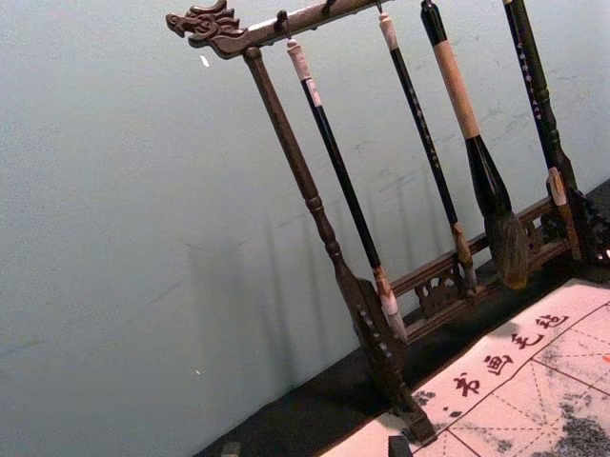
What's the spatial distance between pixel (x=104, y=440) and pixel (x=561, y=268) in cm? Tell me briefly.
roughly 37 cm
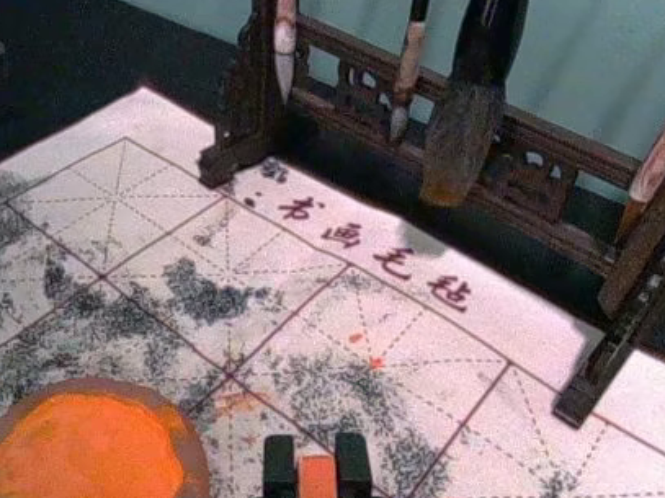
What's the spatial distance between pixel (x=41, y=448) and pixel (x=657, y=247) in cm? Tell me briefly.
roughly 27 cm
